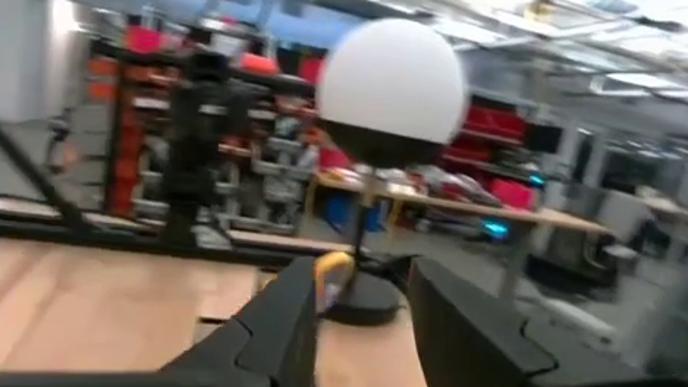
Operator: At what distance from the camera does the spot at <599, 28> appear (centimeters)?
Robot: The distance from the camera to the spot at <599, 28> is 524.7 cm.
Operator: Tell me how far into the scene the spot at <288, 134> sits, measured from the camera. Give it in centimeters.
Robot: The spot at <288, 134> lies at roughly 235.9 cm from the camera.
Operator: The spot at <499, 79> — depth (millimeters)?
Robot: Along the camera's viewing axis, the spot at <499, 79> is 5588 mm out.
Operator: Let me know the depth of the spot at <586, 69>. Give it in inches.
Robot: The range from the camera to the spot at <586, 69> is 214.5 in.
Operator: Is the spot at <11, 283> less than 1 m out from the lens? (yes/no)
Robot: Yes.
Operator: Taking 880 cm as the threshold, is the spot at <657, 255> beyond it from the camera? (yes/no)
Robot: No.
